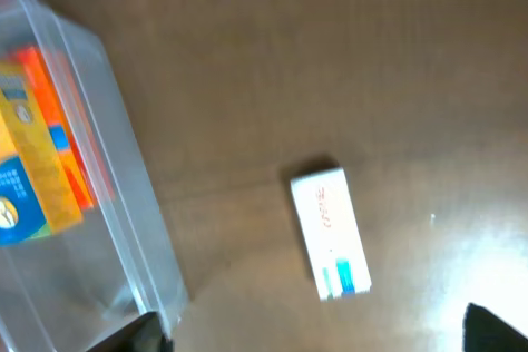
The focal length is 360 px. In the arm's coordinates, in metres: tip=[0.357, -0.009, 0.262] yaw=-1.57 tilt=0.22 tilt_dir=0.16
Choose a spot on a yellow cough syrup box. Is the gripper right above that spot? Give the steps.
Yellow cough syrup box: at (1, 145)
Going straight down, the gripper lands at: (309, 180)
Gap right in the picture ≈ -0.243 m
Gap up in the picture ≈ 0.035 m
Picture right, in the arm's axes = (cos(yaw), sin(yaw)) = (cos(-1.57), sin(-1.57)) = (0.001, -1.000)
Picture up, in the arm's axes = (-sin(yaw), cos(yaw)) = (1.000, 0.001)
Move = gap right × picture right + gap up × picture up = -0.243 × (0.001, -1.000) + 0.035 × (1.000, 0.001) = (0.035, 0.243) m
Goal = tip + move = (0.357, -0.009) + (0.035, 0.243) = (0.392, 0.234) m
Length of the move = √(0.035² + 0.243²) = 0.246 m
Lined up (within 0.02 m)? 0.246 ≥ 0.02, so no
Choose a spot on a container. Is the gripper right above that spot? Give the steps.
Container: at (70, 283)
Going straight down, the gripper lands at: (309, 180)
Gap right in the picture ≈ -0.263 m
Gap up in the picture ≈ -0.122 m
Picture right, in the arm's axes = (cos(yaw), sin(yaw)) = (cos(-1.57), sin(-1.57)) = (0.001, -1.000)
Picture up, in the arm's axes = (-sin(yaw), cos(yaw)) = (1.000, 0.001)
Move = gap right × picture right + gap up × picture up = -0.263 × (0.001, -1.000) + (-0.122) × (1.000, 0.001) = (-0.122, 0.263) m
Goal = tip + move = (0.357, -0.009) + (-0.122, 0.263) = (0.235, 0.254) m
Length of the move = √((-0.122)² + 0.263²) = 0.290 m
Lined up (within 0.02 m)? 0.290 ≥ 0.02, so no
